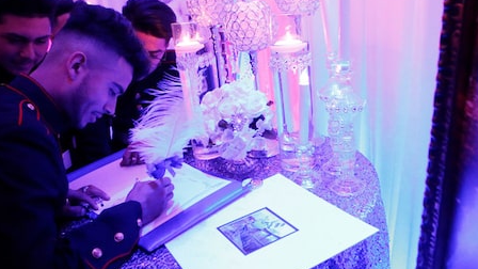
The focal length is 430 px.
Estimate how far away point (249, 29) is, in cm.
121.2
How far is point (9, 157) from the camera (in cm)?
86.3
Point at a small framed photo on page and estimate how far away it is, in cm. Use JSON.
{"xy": [256, 231], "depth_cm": 95.0}
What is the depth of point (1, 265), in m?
0.824
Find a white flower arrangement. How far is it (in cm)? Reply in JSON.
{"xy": [236, 119], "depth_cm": 119.2}
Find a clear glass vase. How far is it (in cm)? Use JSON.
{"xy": [343, 128], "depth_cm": 105.3}
